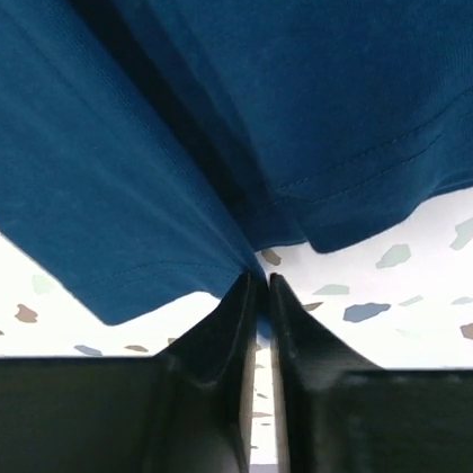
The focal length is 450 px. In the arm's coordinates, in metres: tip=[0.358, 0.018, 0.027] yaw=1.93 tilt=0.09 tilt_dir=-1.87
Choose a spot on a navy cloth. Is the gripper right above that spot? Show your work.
Navy cloth: at (342, 88)
Going straight down, the gripper lands at: (264, 252)
Gap right in the picture: about 0.018 m
Gap up in the picture: about 0.069 m
Picture right, in the arm's axes = (cos(yaw), sin(yaw)) = (cos(1.93), sin(1.93)) = (-0.352, 0.936)
Picture up, in the arm's axes = (-sin(yaw), cos(yaw)) = (-0.936, -0.352)
Move = gap right * picture right + gap up * picture up = 0.018 * (-0.352, 0.936) + 0.069 * (-0.936, -0.352) = (-0.071, -0.007) m
Target = tip + move = (0.358, 0.018) + (-0.071, -0.007) = (0.287, 0.011) m
Distance to move = sqrt((-0.071)^2 + (-0.007)^2) = 0.071 m
Lined up (within 0.02 m)? 0.071 >= 0.02, so no
